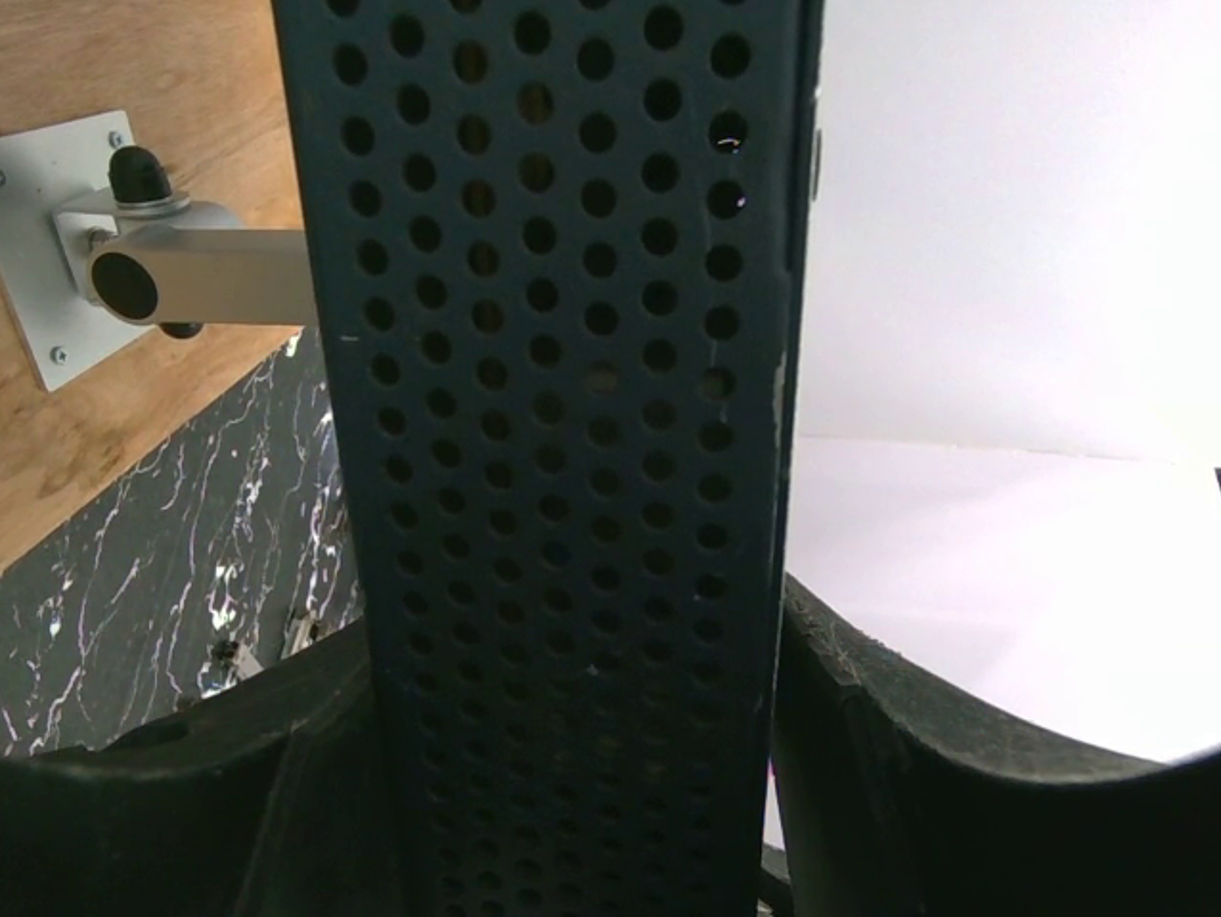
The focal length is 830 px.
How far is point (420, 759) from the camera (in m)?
0.093
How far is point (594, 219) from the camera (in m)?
0.066
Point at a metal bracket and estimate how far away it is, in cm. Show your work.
Position in the image: (23, 171)
Opposite edges: (38, 130), (91, 365)
Span in the image = sqrt((91 - 38)^2 + (365 - 130)^2) = 241 px
Actual span: about 9.9 cm
Distance from the camera = focal length * actual span / span in the image = 830 * 9.9 / 241 = 34.1 cm
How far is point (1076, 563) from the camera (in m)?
1.001
